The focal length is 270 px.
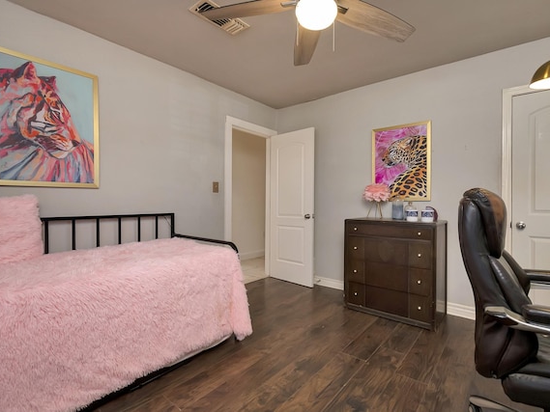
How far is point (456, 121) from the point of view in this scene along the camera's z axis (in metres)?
2.52

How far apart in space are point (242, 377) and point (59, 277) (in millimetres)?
1151

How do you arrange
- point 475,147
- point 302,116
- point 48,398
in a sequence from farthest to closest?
point 302,116 → point 475,147 → point 48,398

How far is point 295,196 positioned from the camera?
3.52 m

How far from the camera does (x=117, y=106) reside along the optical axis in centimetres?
241

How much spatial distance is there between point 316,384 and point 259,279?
2207 mm

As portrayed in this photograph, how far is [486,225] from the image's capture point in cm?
111

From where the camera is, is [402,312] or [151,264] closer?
[151,264]

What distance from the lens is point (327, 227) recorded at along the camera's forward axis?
136 inches

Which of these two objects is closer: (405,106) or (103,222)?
(103,222)

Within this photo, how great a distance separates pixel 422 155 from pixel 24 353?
3.19 m

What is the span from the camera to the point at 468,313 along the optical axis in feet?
8.10

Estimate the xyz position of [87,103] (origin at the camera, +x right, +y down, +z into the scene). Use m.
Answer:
(-1.50, -0.83, 2.25)

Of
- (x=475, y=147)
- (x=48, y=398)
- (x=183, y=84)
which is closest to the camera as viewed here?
(x=48, y=398)

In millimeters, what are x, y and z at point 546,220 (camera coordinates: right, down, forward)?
(2242, 119, 2119)

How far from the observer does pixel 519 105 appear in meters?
2.21

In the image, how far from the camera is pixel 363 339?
2.11 meters

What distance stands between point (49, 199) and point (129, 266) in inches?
42.3

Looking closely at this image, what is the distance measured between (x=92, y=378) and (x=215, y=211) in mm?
1983

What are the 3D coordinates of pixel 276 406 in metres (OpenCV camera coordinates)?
(0.01, 1.06, 1.42)

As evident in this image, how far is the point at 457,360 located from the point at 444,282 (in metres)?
0.89

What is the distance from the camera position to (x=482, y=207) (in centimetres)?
111

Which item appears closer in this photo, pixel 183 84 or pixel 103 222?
pixel 103 222
